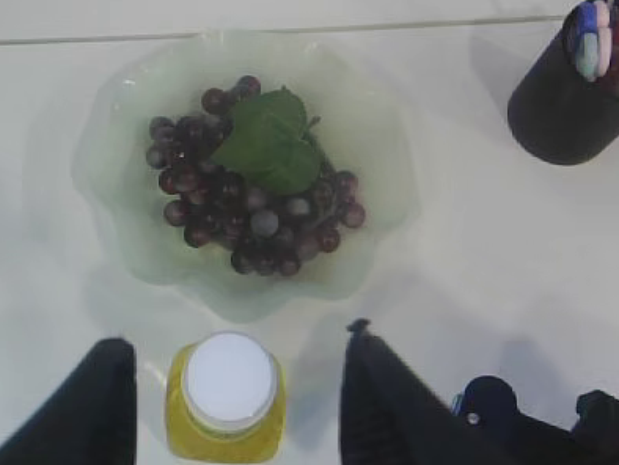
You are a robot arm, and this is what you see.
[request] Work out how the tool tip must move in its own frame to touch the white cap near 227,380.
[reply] left by 0.2 centimetres, then down by 11.9 centimetres, then forward by 17.4 centimetres
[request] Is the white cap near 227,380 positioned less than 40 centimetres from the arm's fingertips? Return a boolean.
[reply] true
